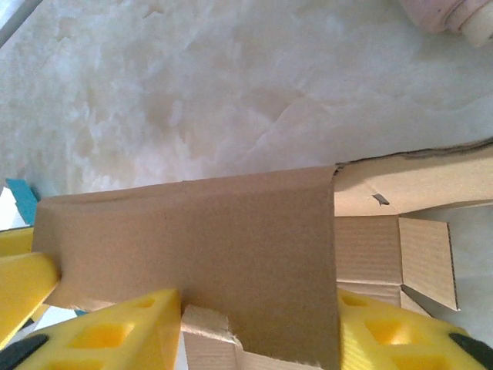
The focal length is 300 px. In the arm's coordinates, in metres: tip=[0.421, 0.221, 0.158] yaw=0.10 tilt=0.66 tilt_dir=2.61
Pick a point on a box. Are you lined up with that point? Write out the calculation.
Box: pixel (247, 246)
Spot straight below the gripper: (248, 302)
Error right in the image ≈ 0.005 m
Error up in the image ≈ 0.021 m
Image right, in the arm's axes = (cos(yaw), sin(yaw)) = (cos(0.10), sin(0.10)) = (0.995, 0.100)
Image up, in the arm's axes = (-sin(yaw), cos(yaw)) = (-0.100, 0.995)
Move = error right * image right + error up * image up = 0.005 * (0.995, 0.100) + 0.021 * (-0.100, 0.995) = (0.003, 0.021) m
New position = tip + move = (0.421, 0.221) + (0.003, 0.021) = (0.424, 0.242) m
Distance to move = sqrt(0.003^2 + 0.021^2) = 0.021 m
Lined up (within 0.02 m)? 0.021 >= 0.02, so no
